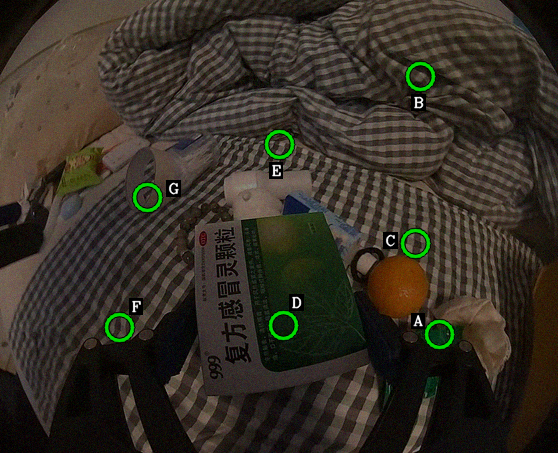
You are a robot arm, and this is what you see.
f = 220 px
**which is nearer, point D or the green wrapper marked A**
Point D is closer.

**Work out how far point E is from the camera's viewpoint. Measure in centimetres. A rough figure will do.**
31 cm from the camera.

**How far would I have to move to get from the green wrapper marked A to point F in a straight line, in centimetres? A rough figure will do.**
I get 29 cm.

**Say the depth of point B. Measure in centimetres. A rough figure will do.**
Estimated at 18 cm.

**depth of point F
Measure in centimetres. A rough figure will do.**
Maybe 15 cm.

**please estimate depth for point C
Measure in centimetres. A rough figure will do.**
21 cm, roughly.

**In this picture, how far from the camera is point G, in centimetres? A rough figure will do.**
Its depth is about 27 cm.

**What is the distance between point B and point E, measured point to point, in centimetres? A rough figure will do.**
They're about 24 cm apart.

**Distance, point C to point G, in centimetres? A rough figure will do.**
Close to 36 cm.

